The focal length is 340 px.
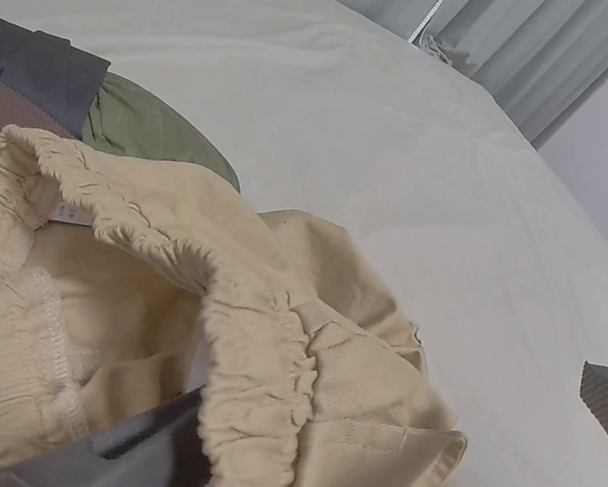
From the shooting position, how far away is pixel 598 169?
1.632 meters

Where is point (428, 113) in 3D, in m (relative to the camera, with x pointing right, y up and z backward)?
(0.260, 0.284, -0.680)

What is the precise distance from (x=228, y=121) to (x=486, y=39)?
4.675ft

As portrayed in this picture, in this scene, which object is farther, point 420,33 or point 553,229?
point 420,33

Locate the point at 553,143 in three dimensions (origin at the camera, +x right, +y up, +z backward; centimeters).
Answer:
(161.0, 65.0, -179.7)

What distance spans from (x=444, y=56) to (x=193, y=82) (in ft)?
4.302

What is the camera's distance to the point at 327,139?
41.4 centimetres

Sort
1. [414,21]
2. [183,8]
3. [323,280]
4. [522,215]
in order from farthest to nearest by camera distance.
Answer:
1. [414,21]
2. [522,215]
3. [183,8]
4. [323,280]

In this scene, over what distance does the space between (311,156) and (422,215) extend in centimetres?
15.6

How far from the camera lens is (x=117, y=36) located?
32.9 centimetres

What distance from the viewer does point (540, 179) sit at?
0.885 meters

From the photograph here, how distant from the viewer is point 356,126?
0.473 m

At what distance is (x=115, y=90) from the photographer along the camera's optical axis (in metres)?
0.243

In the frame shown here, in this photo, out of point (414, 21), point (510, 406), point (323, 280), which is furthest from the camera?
point (414, 21)

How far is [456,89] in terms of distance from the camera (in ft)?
3.405

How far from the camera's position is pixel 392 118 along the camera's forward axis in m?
0.562

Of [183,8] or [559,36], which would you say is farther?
[559,36]

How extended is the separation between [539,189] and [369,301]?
2.791 ft

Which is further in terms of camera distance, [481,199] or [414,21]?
[414,21]

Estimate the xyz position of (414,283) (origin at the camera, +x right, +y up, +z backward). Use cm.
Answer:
(10.8, -4.1, -33.2)

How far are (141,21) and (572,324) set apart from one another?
2.411ft

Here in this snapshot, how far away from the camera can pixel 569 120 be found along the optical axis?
1681 mm

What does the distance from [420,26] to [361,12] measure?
264 millimetres
